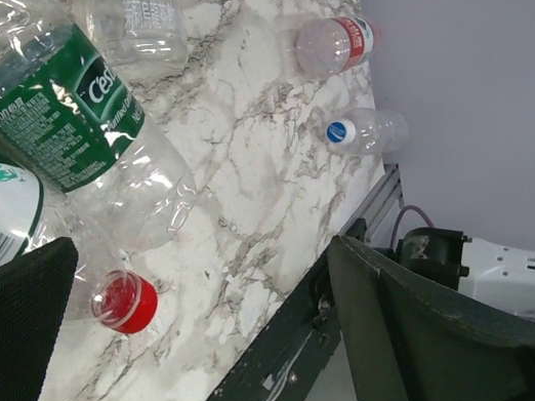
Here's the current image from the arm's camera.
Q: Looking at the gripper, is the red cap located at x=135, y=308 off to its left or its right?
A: Left.
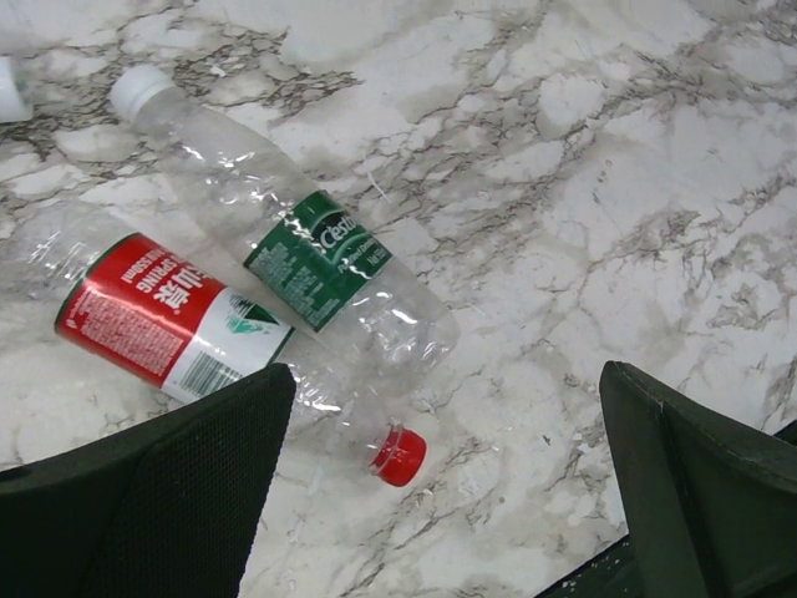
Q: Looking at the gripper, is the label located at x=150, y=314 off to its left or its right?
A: Left.
